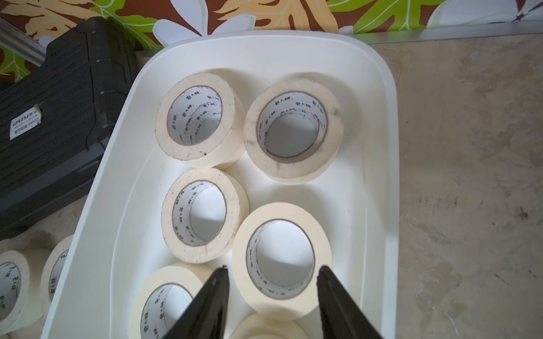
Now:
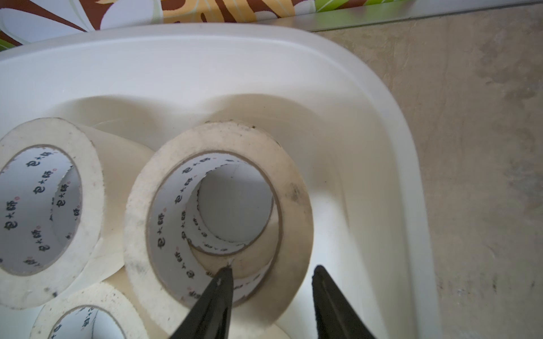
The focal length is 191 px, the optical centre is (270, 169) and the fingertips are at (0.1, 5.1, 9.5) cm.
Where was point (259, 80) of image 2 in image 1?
[318, 62]
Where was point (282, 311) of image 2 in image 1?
[323, 163]
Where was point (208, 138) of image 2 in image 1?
[292, 85]
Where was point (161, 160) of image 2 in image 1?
[266, 94]
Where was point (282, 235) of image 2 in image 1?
[327, 130]
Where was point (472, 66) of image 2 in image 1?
[453, 71]
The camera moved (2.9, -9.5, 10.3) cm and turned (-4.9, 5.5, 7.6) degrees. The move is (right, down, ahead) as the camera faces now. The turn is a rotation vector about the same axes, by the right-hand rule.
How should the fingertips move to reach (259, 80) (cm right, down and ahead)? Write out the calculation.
In image 1: (318, 62)
Lens distortion: small, but non-square pixels can throw off triangulation
Depth by eye ≈ 12.8 cm
Right of the camera ≈ -0.7 cm
Down from the camera ≈ -5.6 cm
Offset = (right, down, depth) - fingertips = (-0.7, -5.6, 12.8) - (0.1, 5.1, 9.5) = (-0.8, -10.7, 3.3) cm
Would closing now pinch that exact spot? no
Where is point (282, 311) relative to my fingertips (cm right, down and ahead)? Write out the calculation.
In image 1: (323, 163)
Lens distortion: small
Without the rotation = (323, 163) rotated by (4.9, -5.5, -7.6) degrees = (302, 141)
Disparity in y = 141 - 311 = -170 px
Pixels from centre = 141 - 169 = -28 px
Depth = (focal length · move down - pixels from centre · move ahead) / disparity = (191 · (-9.5) - (-28) · 10.3) / (-170) = (-1814.5 - (-288.4)) / (-170) = -1526.1 / (-170) = 9.0 cm
Right of the camera ≈ 0.6 cm
Down from the camera ≈ 6.2 cm
Offset = (right, down, depth) - fingertips = (0.6, 6.2, 9.0) - (0.1, 5.1, 9.5) = (0.5, 1.1, -0.5) cm
Would closing now pinch that exact spot? yes
